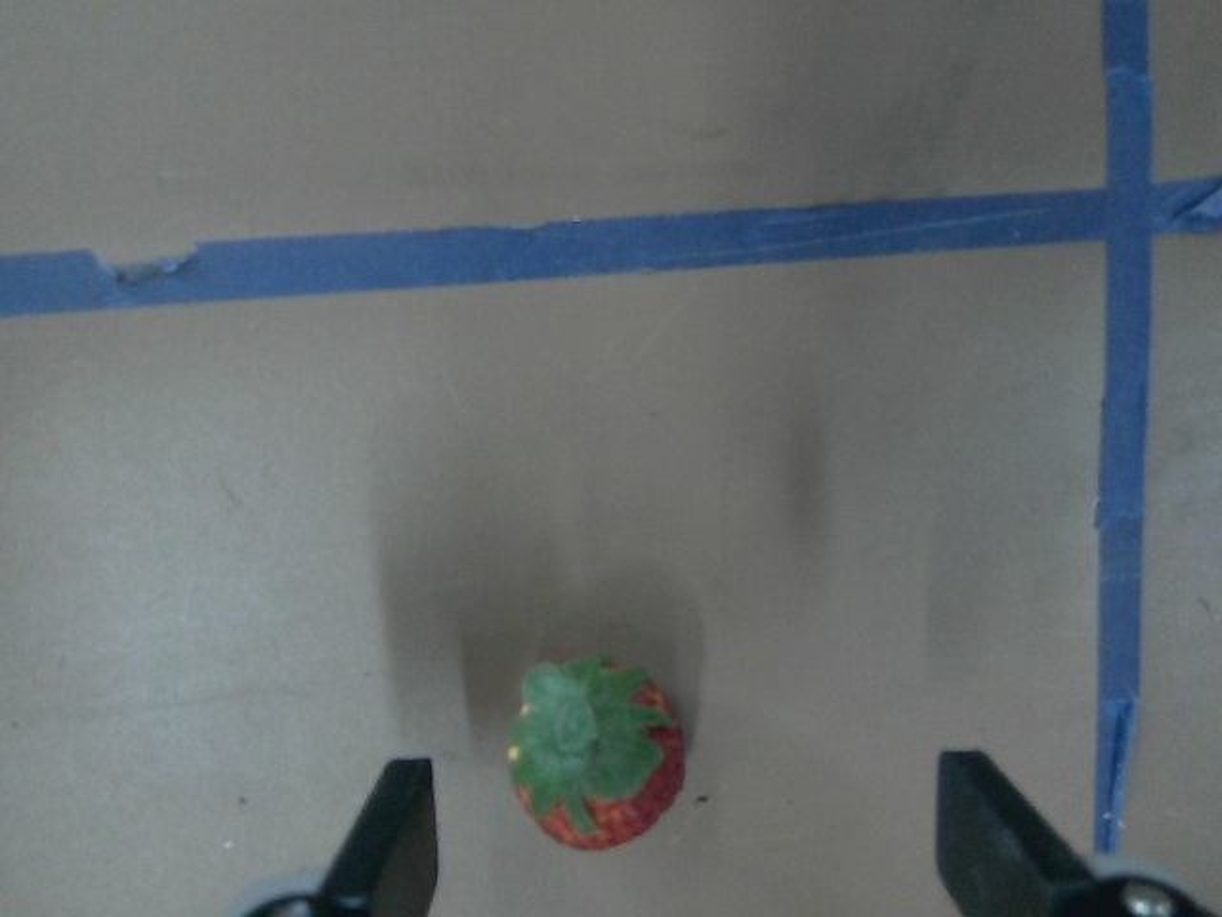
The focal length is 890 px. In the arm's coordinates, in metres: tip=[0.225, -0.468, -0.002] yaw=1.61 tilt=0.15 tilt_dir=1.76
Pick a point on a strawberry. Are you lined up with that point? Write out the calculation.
Strawberry: at (596, 753)
Spot straight below the gripper: (681, 780)
Offset right in the image ~ -0.017 m
Offset up in the image ~ 0.012 m
Image right, in the arm's axes = (cos(yaw), sin(yaw)) = (cos(1.61), sin(1.61)) = (-0.039, 0.999)
Image up, in the arm's axes = (-sin(yaw), cos(yaw)) = (-0.999, -0.039)
Move = offset right * image right + offset up * image up = -0.017 * (-0.039, 0.999) + 0.012 * (-0.999, -0.039) = (-0.011, -0.017) m
New position = tip + move = (0.225, -0.468) + (-0.011, -0.017) = (0.214, -0.485) m
Length of the move = sqrt((-0.011)**2 + (-0.017)**2) = 0.02025 m
Lined up (within 0.02 m)? 0.02025 >= 0.02, so no
